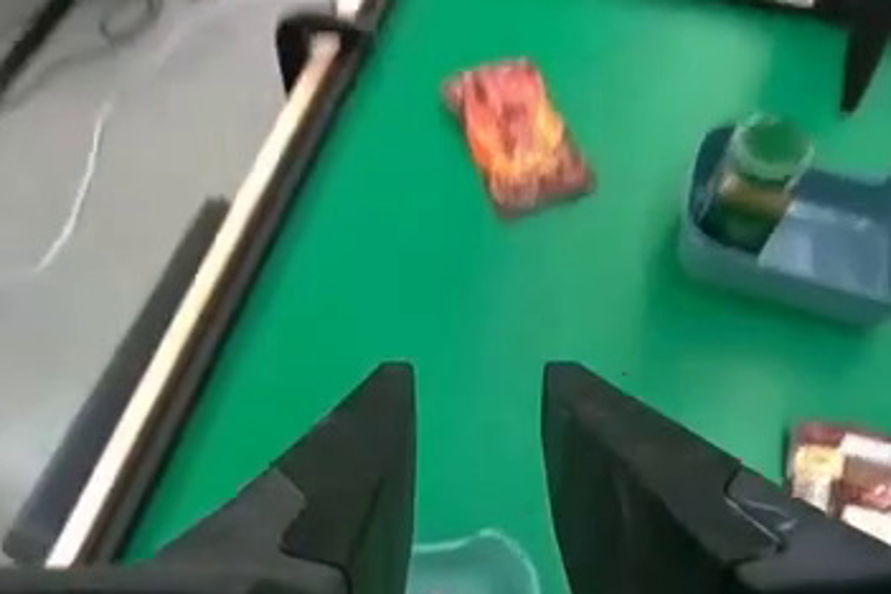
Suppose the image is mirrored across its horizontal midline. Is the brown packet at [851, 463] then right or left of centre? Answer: right
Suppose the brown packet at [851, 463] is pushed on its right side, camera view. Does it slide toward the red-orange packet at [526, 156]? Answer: yes
